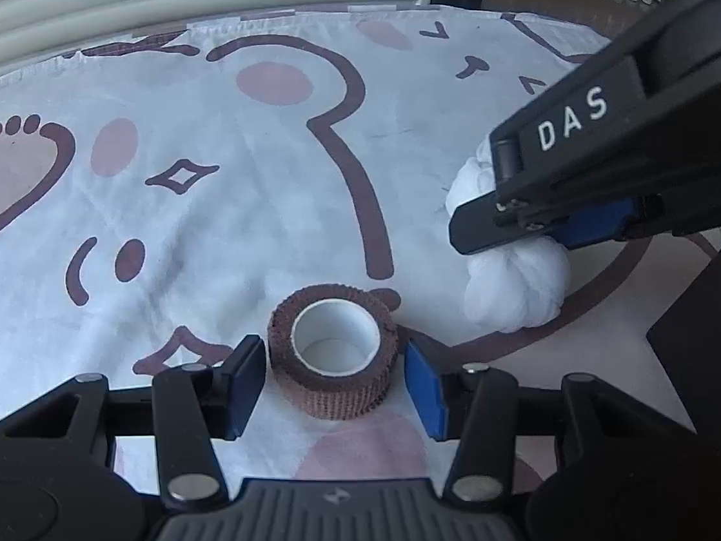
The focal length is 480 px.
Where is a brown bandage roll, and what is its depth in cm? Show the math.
Location: (331, 336)
Edge pixels: (332, 284), (332, 419)
Size in the image = 419 − 284 = 135 px
True size ≈ 4.6 cm
Depth = focal length × true size ÷ size in the image = 480 × 4.6 ÷ 135 = 16.4 cm
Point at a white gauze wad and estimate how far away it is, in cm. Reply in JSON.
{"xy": [517, 284], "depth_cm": 16.2}
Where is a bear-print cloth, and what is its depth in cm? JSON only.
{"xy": [119, 208], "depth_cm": 21.9}
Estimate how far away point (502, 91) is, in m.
0.31
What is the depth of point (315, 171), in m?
0.24
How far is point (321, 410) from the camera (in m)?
0.15
